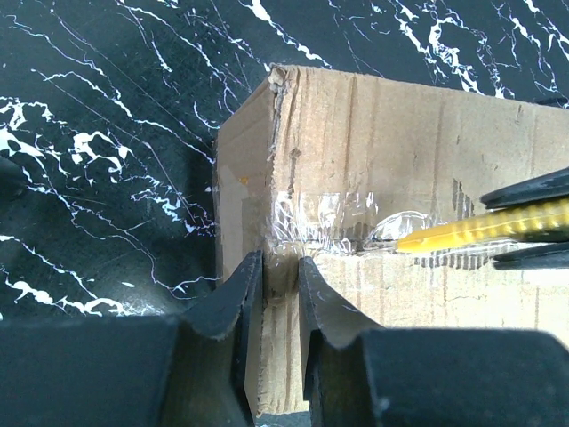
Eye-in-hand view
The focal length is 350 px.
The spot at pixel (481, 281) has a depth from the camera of 165 mm.
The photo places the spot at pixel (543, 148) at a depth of 174 mm.
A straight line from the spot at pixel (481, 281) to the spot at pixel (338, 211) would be 81 mm long.
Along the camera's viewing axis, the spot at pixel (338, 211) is 146 mm out.
